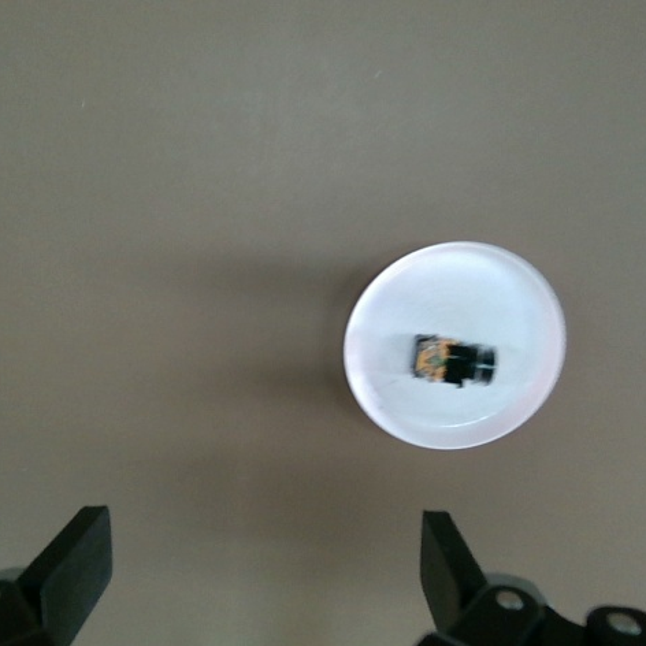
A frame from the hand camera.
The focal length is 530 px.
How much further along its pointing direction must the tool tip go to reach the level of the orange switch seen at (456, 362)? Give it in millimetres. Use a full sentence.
The forward offset of the orange switch seen at (456, 362) from the gripper's fingertips along the gripper's axis is 278 millimetres.

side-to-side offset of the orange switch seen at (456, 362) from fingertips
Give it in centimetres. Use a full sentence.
To be in line with the orange switch seen at (456, 362), the fingertips should slide 13.9 centimetres right.

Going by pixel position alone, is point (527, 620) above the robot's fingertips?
No.

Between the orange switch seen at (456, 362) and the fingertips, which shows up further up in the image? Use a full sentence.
The orange switch seen at (456, 362) is further up in the image.

